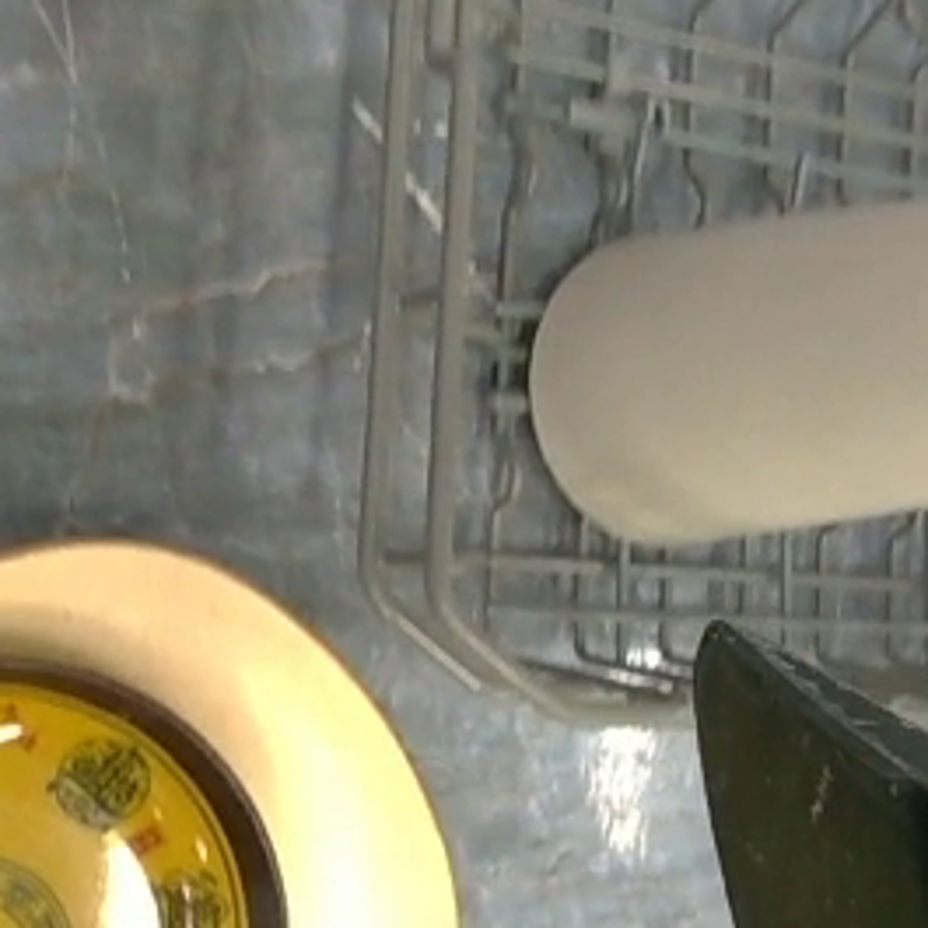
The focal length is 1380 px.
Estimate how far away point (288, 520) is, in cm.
36.5
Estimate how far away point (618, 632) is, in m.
0.401
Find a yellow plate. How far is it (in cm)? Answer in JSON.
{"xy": [138, 660], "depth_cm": 33.3}
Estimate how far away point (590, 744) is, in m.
0.400
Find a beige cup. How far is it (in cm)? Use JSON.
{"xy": [891, 358], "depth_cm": 27.1}
